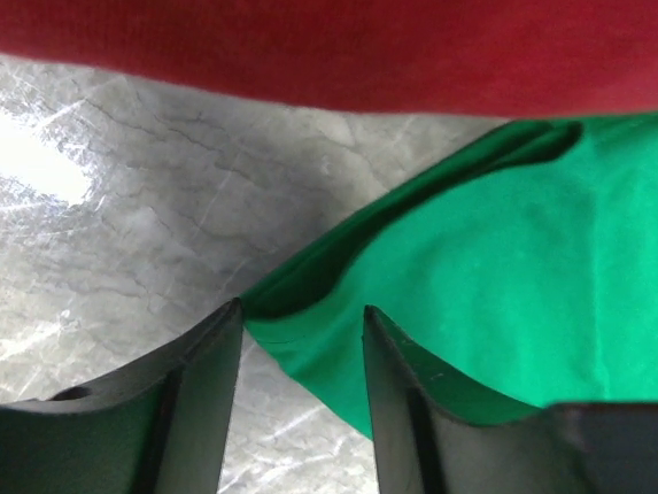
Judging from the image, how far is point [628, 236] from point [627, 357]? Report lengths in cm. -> ~8.0 cm.
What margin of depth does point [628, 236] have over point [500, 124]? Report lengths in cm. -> ~4.2 cm.
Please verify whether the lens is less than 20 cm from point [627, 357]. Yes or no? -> No.
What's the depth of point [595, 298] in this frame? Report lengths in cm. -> ~19.5 cm.
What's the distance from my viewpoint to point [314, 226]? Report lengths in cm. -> ~15.1 cm.
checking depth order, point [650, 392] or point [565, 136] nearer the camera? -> Point [565, 136].
